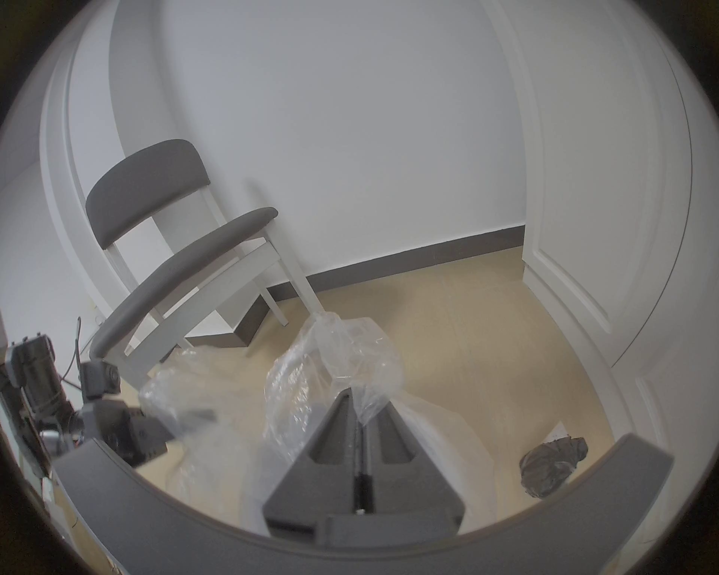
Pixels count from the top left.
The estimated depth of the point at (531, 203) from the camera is 365 mm.
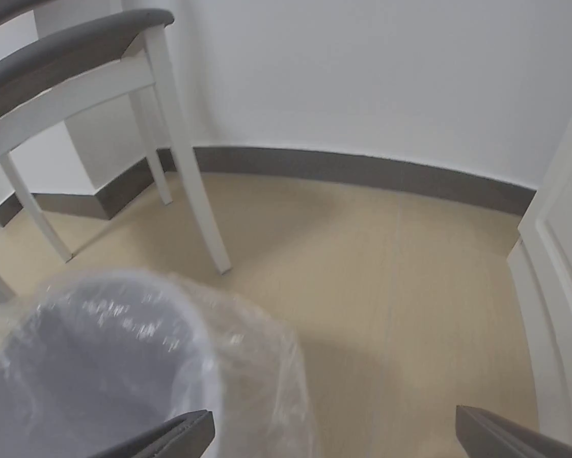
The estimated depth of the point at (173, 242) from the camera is 621 mm.
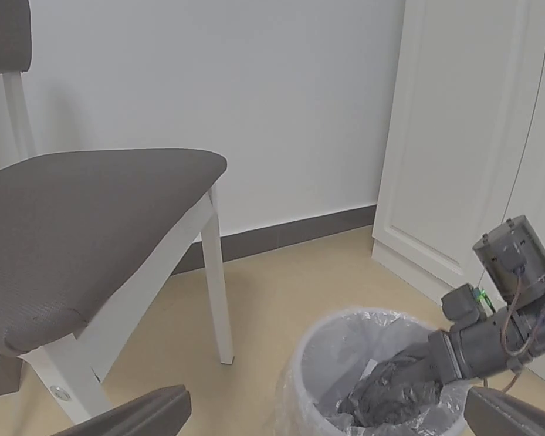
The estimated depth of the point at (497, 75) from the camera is 511 mm.
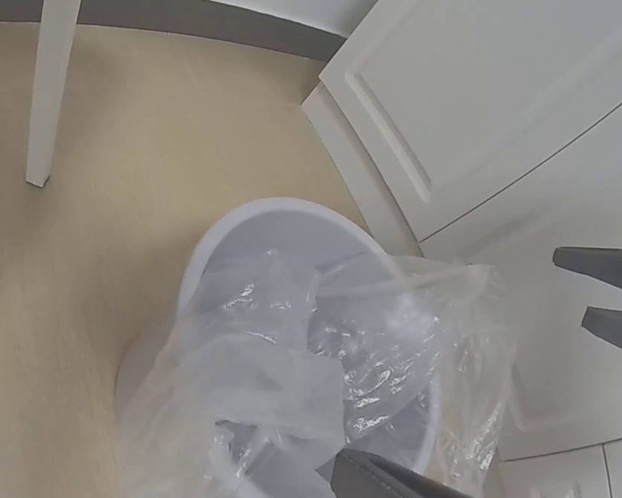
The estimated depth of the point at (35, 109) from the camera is 306 mm.
